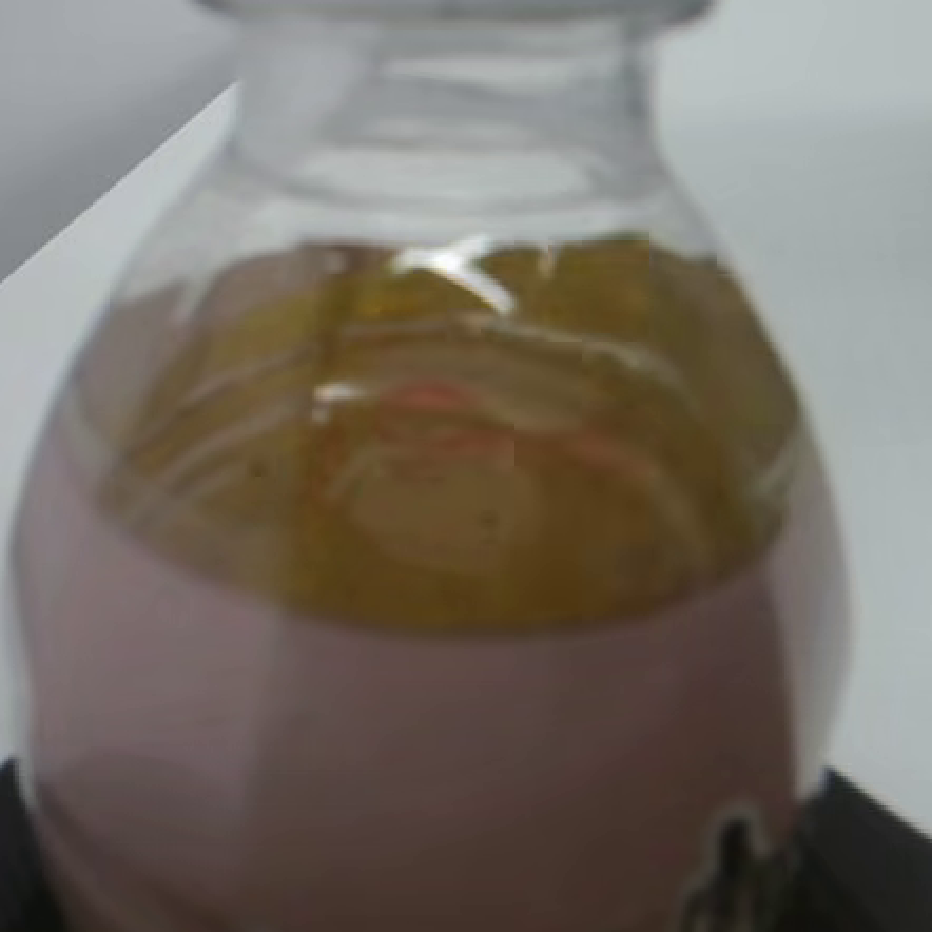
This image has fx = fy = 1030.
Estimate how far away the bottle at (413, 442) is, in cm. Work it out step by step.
Physical span ≈ 27.5 cm
Endpoints: (41, 442), (812, 442)
Span in pixels = 812 - 41 = 771 px
Distance from the camera = focal length × physical span / span in pixels = 1030 × 27.5 / 771 = 36.7 cm
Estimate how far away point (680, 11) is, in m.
0.55
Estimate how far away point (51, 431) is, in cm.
41.0
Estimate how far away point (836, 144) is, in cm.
40.7
